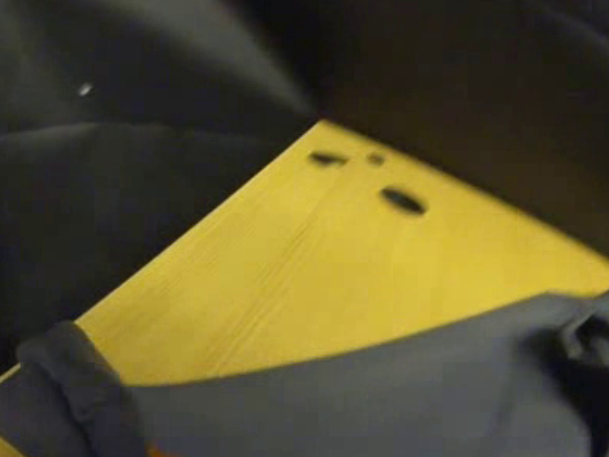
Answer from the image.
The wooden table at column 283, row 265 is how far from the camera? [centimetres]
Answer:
Roughly 39.7 centimetres from the viewpoint.
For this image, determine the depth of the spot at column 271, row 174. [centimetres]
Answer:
It's roughly 52.1 centimetres from the lens.
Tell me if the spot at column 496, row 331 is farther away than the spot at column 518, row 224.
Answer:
No.
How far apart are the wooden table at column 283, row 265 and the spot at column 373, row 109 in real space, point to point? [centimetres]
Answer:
Straight line: 30.4 centimetres.
